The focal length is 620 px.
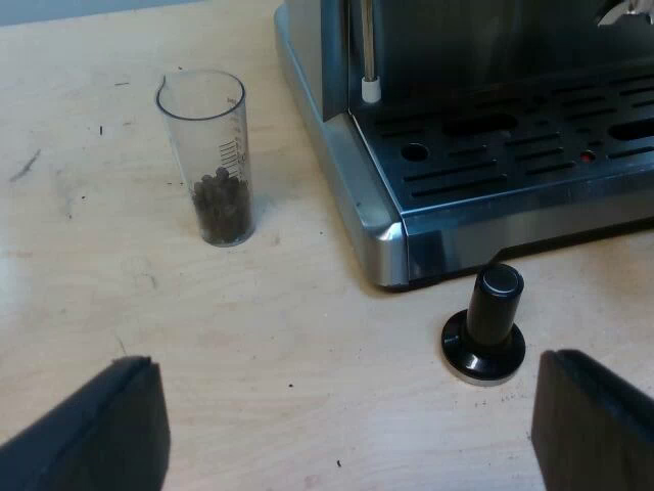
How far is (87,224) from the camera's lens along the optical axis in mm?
451

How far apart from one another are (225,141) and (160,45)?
0.995ft

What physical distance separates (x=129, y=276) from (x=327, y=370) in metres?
0.153

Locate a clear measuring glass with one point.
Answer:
[213,153]

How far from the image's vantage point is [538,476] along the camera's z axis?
1.079 ft

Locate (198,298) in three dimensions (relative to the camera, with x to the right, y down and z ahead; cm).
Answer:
(-8.9, 2.4, 40.7)

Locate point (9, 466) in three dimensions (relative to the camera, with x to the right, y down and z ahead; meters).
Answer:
(-0.041, 0.026, 0.078)

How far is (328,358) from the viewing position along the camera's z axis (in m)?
0.376

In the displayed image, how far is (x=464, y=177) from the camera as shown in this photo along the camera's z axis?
0.401 m

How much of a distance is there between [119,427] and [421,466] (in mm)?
262

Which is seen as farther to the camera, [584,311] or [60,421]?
[584,311]

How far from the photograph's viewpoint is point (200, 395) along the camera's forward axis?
0.360 m

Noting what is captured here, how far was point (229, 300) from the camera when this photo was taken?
0.405 meters

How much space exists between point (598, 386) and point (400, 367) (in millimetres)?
277

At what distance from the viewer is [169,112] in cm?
37.4

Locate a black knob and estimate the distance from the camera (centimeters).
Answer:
(486,322), 33.9 centimeters

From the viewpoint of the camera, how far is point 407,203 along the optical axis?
0.385 metres

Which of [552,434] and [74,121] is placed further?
[74,121]

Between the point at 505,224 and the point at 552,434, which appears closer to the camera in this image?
the point at 552,434

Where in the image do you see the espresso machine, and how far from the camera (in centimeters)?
[491, 143], 42.5 centimeters
